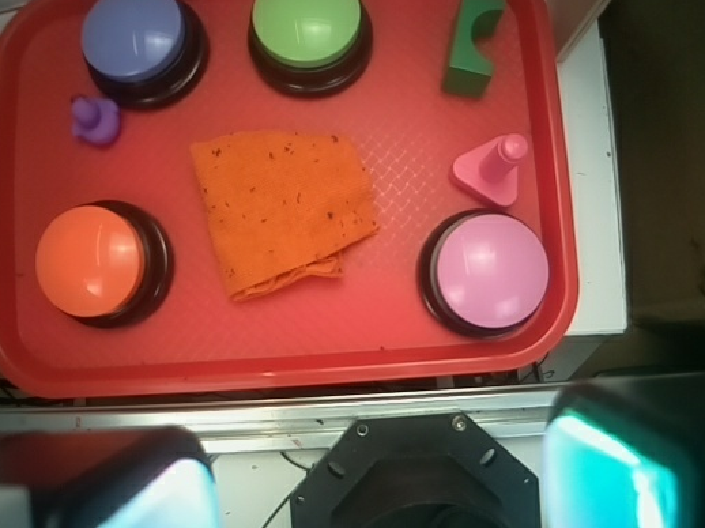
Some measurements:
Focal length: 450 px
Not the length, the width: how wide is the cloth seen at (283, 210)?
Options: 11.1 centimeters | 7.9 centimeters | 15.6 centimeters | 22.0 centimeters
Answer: 11.1 centimeters
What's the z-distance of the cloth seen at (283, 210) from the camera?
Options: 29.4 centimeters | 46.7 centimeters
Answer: 29.4 centimeters
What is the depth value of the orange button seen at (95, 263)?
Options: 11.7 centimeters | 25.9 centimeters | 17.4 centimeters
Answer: 25.9 centimeters
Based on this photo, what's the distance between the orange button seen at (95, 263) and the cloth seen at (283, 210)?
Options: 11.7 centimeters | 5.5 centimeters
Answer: 11.7 centimeters
